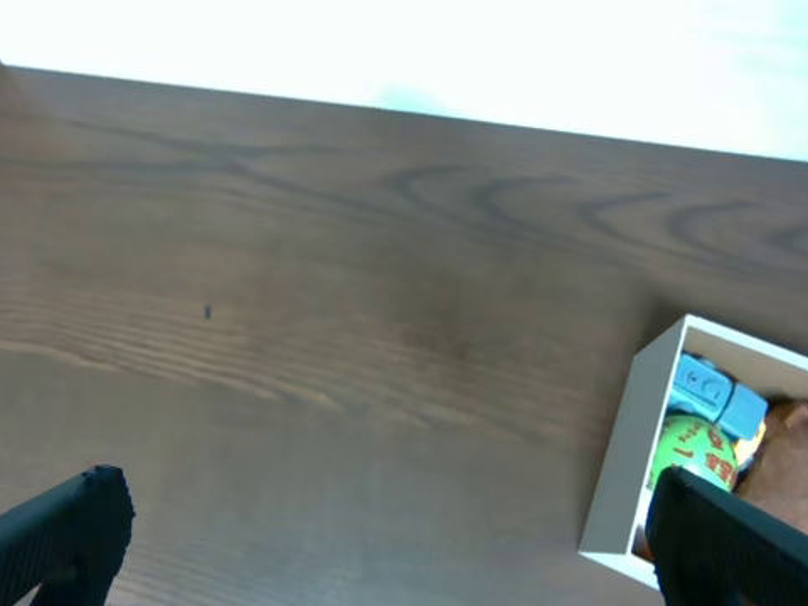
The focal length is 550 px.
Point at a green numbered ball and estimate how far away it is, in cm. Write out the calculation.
Position in the image: (696, 446)
Edges: (657, 450), (734, 454)
Size in the image = sqrt((734 - 657)^2 + (454 - 450)^2) = 77 px
Physical size: about 5.5 cm
Depth = focal length * physical size / size in the image = 550 * 5.5 / 77 = 39.3 cm
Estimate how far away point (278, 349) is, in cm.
52.1
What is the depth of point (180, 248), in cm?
56.9
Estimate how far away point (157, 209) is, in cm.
58.9
